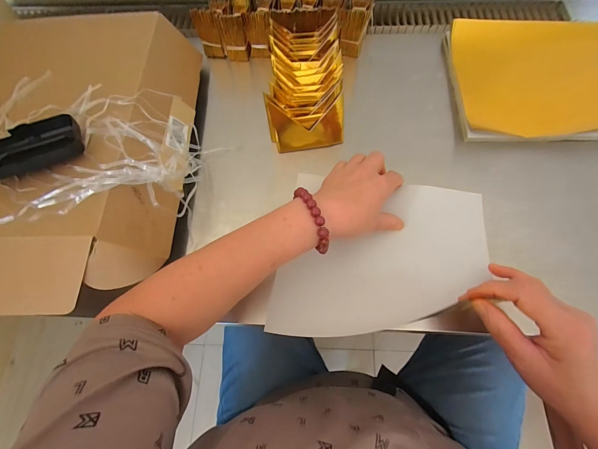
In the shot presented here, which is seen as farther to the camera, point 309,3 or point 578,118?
point 309,3

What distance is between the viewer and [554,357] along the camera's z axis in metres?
0.24

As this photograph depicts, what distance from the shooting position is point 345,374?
0.48 m

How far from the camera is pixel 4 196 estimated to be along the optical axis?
0.33 meters

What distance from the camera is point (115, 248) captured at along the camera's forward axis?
323 millimetres

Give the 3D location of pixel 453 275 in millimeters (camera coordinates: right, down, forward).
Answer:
(177, 58, 341)

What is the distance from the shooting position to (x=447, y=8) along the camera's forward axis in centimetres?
55.6

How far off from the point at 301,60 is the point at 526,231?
0.40 meters

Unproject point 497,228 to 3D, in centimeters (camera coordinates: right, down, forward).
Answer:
(25.3, 0.5, 38.1)

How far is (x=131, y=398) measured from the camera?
0.20 metres

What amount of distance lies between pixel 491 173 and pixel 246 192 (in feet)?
1.12

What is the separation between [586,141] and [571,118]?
0.137 ft

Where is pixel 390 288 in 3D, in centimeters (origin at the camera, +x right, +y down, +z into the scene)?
(10.4, 7.3, 33.9)

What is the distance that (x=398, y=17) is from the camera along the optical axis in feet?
1.82

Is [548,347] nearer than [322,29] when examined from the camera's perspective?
Yes

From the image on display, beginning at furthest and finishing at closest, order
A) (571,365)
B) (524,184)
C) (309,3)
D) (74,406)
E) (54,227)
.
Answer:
(309,3) > (524,184) > (54,227) > (571,365) > (74,406)

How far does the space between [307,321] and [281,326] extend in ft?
0.10

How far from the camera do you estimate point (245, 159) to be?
17.60 inches

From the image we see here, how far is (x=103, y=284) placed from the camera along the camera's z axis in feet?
1.08

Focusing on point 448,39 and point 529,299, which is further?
point 448,39

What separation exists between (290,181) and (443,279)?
0.757 ft

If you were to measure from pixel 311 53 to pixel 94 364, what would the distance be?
1.554ft

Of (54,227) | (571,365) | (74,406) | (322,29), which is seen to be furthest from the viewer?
(322,29)
